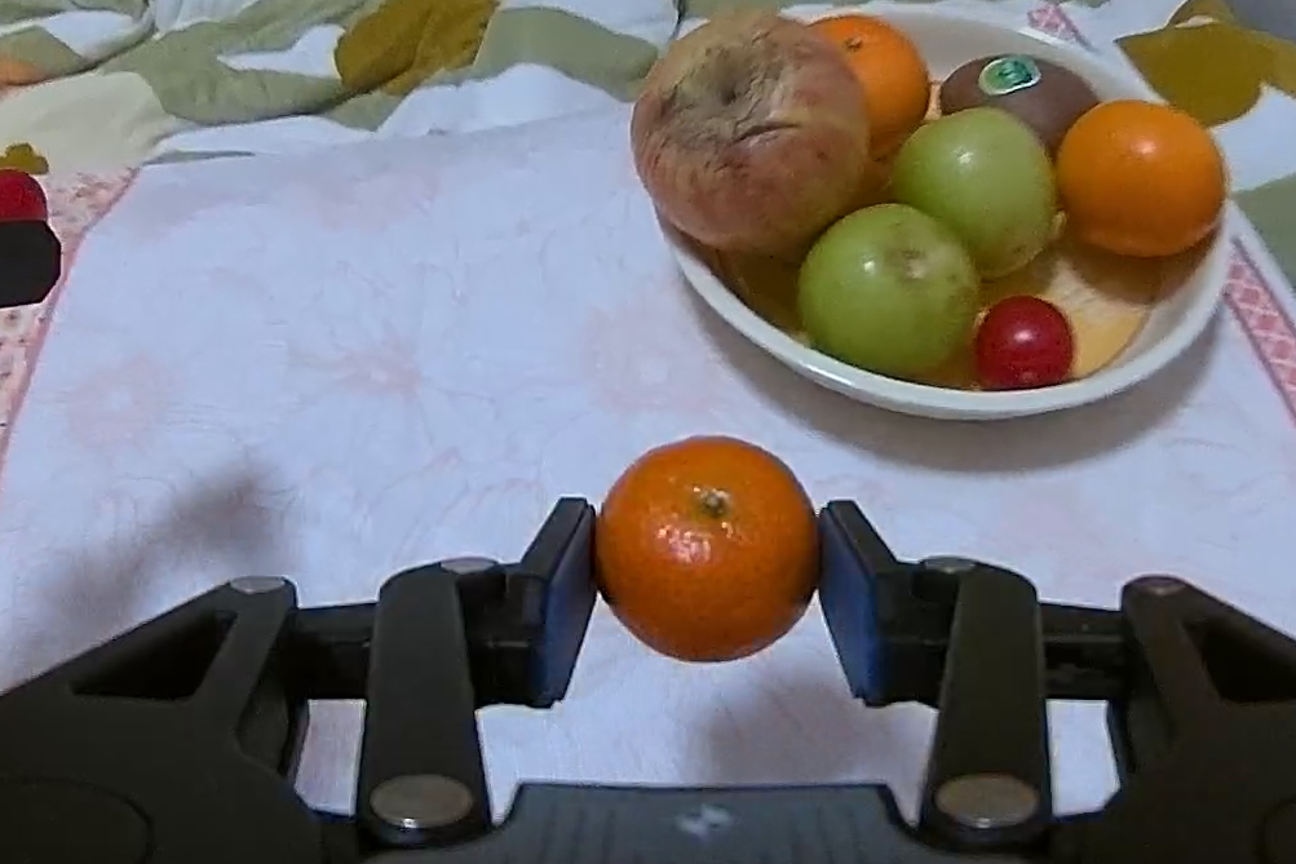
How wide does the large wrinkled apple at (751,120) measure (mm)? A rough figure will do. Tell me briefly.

Best guess: 68 mm.

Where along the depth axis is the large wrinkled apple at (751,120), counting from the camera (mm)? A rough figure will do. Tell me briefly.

Around 259 mm.

